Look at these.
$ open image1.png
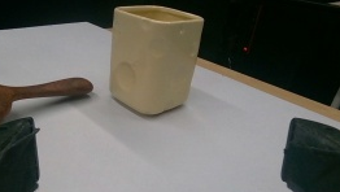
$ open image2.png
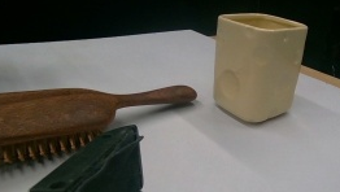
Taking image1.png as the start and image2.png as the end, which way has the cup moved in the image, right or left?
right
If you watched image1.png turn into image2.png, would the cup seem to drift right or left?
right
